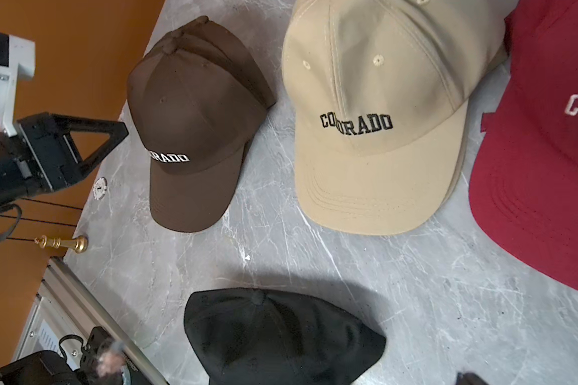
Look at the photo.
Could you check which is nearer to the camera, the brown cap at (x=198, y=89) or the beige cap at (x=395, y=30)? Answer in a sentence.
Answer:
Checking the brown cap at (x=198, y=89) against the beige cap at (x=395, y=30), the one with less depth is the beige cap.
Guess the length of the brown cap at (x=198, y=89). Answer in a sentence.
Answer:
Lengthwise, the brown cap at (x=198, y=89) comes in at around 10.0 inches.
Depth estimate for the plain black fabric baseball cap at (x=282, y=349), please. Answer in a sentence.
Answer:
Along the camera's viewing axis, the plain black fabric baseball cap at (x=282, y=349) is 12.1 inches out.
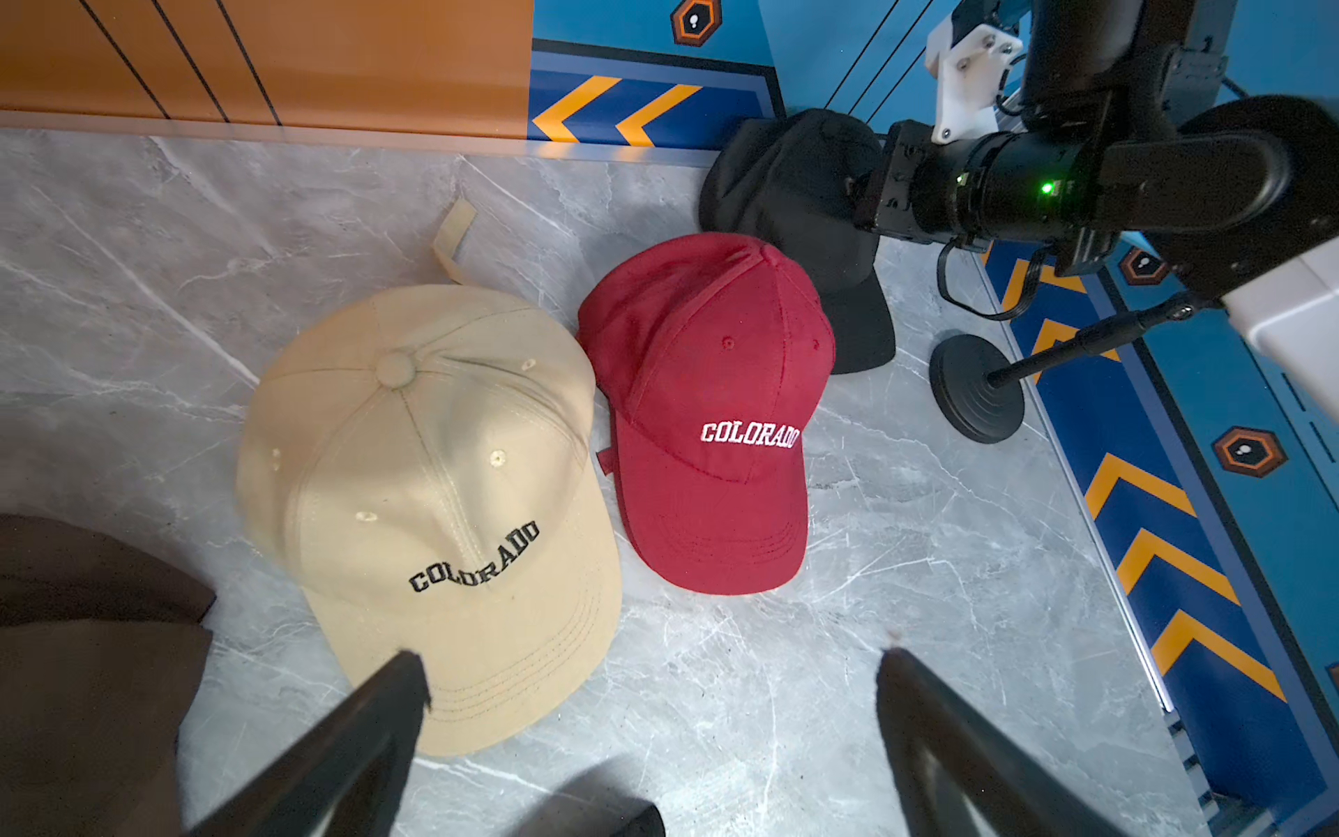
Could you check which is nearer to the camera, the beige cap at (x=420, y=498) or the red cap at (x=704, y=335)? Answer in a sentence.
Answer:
Checking the beige cap at (x=420, y=498) against the red cap at (x=704, y=335), the one with less depth is the beige cap.
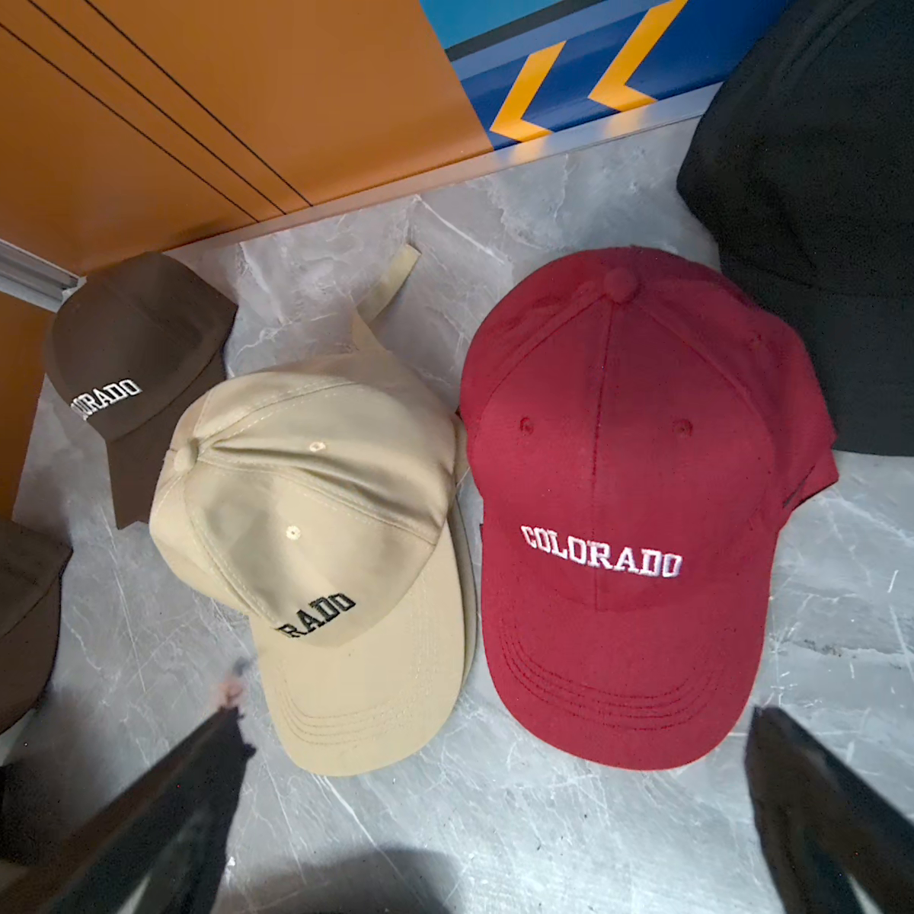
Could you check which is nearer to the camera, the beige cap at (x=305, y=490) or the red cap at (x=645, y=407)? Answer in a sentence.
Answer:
Checking the beige cap at (x=305, y=490) against the red cap at (x=645, y=407), the one with less depth is the red cap.
